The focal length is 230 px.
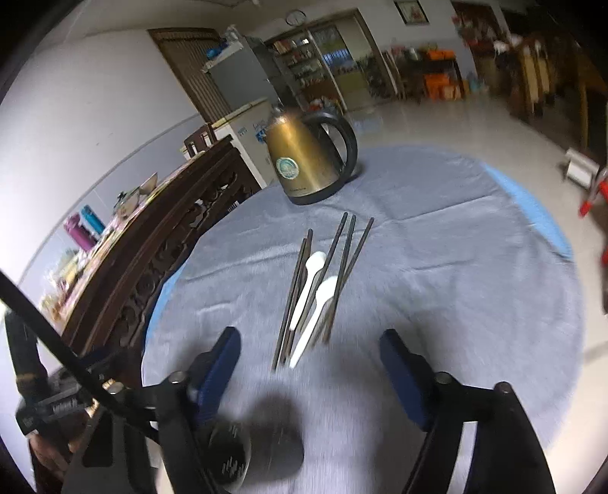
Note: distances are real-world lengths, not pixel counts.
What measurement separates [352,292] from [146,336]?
493 mm

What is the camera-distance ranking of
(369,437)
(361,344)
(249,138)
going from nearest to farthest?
(369,437) → (361,344) → (249,138)

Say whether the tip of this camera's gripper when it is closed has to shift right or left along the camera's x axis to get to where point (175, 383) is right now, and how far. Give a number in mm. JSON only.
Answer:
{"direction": "left", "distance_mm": 54}

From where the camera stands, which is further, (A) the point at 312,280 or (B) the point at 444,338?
(A) the point at 312,280

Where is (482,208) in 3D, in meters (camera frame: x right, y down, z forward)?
(0.282, -0.097, 0.292)

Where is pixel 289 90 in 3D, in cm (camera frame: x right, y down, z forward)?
(-26.1, -246.0, 254.0)

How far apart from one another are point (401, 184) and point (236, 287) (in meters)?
0.379

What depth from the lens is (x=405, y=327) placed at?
0.243 m

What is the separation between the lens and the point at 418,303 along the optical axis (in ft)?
0.835

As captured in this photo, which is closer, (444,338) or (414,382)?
(414,382)

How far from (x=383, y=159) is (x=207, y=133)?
117.4 cm

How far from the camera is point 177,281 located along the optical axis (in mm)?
547

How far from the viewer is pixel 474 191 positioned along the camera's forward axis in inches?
12.65

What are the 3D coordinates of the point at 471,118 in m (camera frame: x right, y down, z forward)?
(1.866, -1.717, 1.768)

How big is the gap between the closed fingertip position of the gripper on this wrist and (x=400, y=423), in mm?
152

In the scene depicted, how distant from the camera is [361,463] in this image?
16.3 centimetres

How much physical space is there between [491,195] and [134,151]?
6.816 feet

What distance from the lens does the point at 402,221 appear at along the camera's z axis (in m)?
0.354

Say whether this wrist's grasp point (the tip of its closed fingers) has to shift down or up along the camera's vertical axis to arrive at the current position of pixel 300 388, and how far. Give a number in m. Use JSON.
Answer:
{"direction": "down", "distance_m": 0.104}

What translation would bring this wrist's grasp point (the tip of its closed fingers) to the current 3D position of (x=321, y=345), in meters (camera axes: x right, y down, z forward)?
(0.015, 0.058, 0.146)

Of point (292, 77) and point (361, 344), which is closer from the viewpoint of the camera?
point (361, 344)

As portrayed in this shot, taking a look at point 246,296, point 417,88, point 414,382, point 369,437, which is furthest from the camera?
point 417,88

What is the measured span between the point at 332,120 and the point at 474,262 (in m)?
0.358

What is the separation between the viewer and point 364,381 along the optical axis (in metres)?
0.224

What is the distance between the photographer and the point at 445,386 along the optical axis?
0.220 feet

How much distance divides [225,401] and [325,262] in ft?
0.843

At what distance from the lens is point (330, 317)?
0.973 feet
